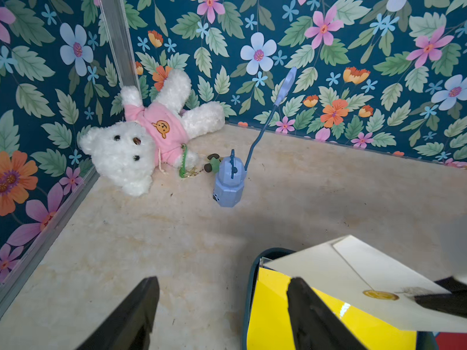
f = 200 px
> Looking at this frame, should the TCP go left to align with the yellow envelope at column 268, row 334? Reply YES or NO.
NO.
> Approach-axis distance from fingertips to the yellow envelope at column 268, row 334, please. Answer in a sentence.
The gripper's remaining advance to be level with the yellow envelope at column 268, row 334 is 2.7 inches.
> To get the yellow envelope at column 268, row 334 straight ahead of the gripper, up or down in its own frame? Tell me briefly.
Shift down.
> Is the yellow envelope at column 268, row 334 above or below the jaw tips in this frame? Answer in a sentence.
The yellow envelope at column 268, row 334 appears below the jaw tips in the frame.
